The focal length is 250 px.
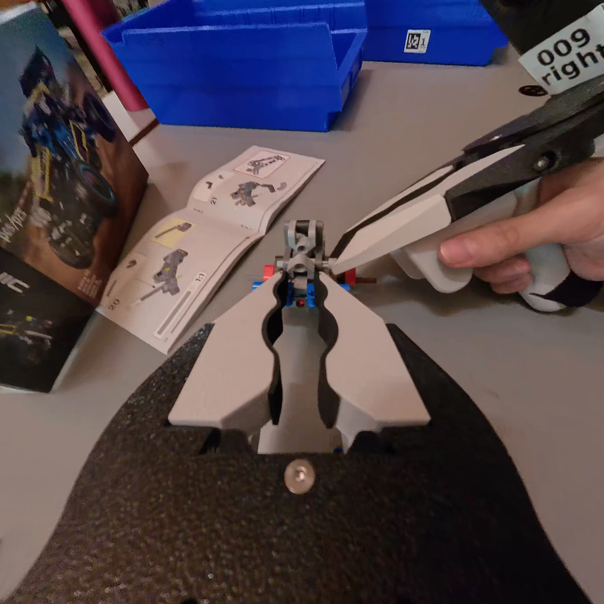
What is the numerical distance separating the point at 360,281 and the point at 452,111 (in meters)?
0.324

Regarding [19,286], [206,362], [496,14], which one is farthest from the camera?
[19,286]

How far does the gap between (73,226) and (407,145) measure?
0.346 meters

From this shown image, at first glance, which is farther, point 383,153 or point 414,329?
point 383,153

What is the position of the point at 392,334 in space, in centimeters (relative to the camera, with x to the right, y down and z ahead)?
(3.3, 1.2, 9.2)

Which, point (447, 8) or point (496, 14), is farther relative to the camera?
point (447, 8)

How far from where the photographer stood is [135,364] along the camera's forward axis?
186mm

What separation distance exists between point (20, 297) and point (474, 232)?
0.267 meters

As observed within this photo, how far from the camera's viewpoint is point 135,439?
0.196 ft

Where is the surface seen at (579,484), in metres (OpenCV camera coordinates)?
(0.142, 0.093, 0.130)

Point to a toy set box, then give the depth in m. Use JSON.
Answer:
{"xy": [58, 196], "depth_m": 0.188}

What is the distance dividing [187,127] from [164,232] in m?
0.239

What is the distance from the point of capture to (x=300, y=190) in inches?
10.89

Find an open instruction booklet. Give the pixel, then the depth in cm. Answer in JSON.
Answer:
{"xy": [212, 235], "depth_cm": 23.9}

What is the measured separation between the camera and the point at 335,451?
0.477ft

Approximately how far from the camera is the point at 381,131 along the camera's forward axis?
1.062 ft

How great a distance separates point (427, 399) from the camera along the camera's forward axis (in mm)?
69

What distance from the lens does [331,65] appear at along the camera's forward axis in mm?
268

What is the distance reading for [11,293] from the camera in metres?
0.154
